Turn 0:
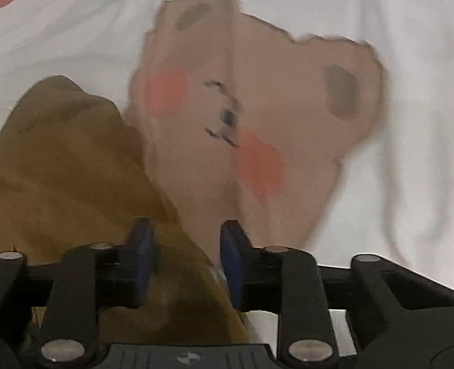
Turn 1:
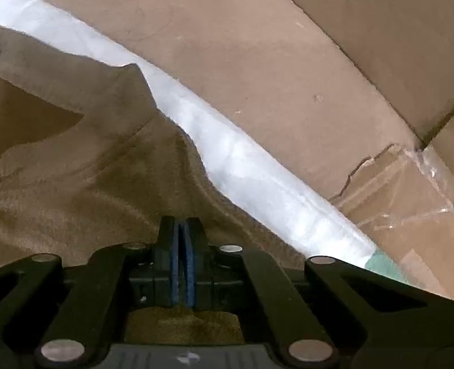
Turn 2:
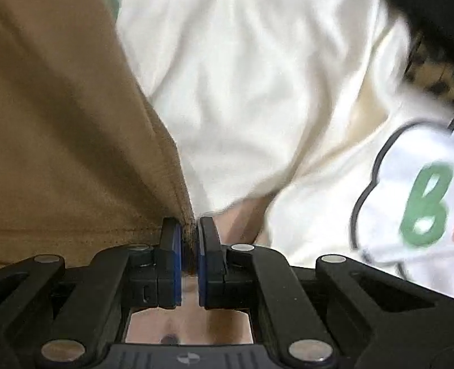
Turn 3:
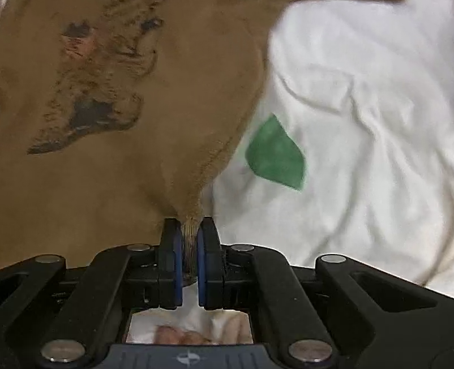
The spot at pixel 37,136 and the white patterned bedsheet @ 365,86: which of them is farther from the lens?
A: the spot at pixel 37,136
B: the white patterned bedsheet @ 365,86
A: the spot at pixel 37,136
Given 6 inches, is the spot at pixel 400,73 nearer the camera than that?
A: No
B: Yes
A: No
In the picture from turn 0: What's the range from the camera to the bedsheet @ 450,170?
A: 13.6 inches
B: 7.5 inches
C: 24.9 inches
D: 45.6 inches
B: 7.5 inches
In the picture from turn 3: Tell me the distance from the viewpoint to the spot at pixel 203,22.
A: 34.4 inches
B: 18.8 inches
B: 18.8 inches
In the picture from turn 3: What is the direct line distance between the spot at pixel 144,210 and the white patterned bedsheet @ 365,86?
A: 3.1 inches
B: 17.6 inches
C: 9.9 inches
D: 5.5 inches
C: 9.9 inches
